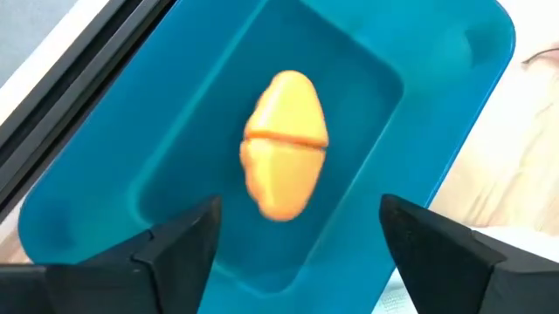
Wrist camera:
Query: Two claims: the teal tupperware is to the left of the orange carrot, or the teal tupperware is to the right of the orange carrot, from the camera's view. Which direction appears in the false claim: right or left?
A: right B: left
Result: A
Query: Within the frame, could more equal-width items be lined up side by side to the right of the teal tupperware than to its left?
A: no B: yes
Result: B
